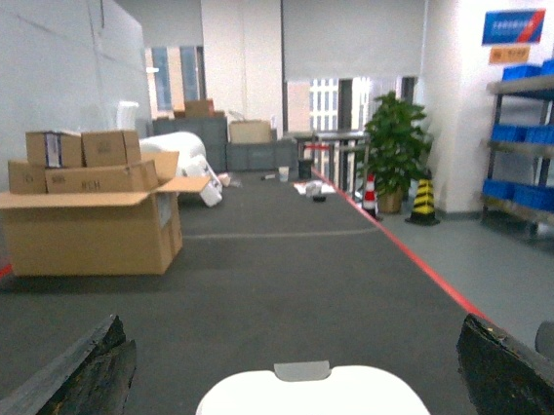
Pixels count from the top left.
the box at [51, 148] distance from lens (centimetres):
110.5
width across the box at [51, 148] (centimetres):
10.0
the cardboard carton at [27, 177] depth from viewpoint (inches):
44.1
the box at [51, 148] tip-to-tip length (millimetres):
148
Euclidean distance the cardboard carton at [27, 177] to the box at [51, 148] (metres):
0.111
